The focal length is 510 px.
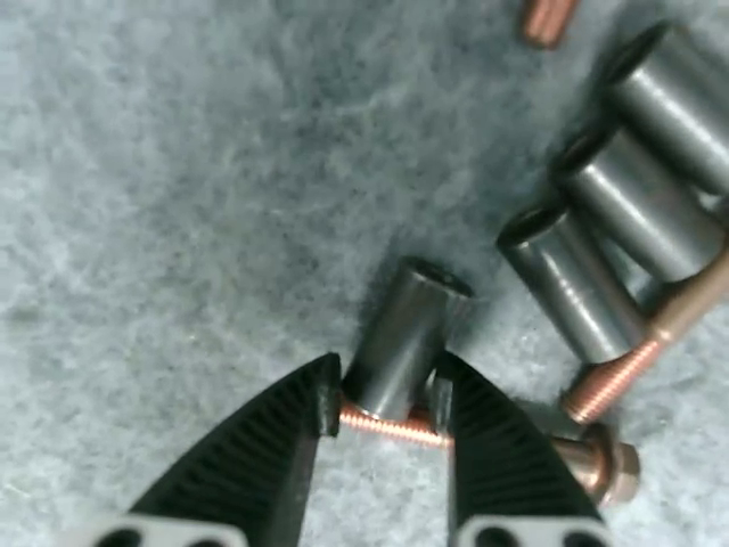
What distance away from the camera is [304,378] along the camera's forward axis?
110mm

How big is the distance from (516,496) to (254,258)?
0.239ft

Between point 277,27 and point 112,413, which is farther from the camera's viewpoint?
point 112,413

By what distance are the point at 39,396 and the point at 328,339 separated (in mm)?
73

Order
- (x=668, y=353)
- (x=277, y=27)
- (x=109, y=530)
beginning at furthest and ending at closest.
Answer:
(x=668, y=353)
(x=277, y=27)
(x=109, y=530)

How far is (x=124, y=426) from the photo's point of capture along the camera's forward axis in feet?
0.43

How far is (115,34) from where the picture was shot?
104mm

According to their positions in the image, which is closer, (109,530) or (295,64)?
(109,530)

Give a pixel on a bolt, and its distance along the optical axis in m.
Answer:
(387,426), 0.125 m

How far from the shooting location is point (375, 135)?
0.362 ft

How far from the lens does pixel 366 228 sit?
0.382 ft

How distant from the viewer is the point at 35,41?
0.10m

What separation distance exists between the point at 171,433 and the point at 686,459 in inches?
5.31

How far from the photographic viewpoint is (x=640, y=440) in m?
0.14

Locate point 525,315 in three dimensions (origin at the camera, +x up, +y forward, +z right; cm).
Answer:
(-1.0, 12.4, 3.5)

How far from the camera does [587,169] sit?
10.3cm

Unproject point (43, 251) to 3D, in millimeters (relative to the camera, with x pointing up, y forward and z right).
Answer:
(5, 117, -76)

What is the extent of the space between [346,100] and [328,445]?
8.5 cm
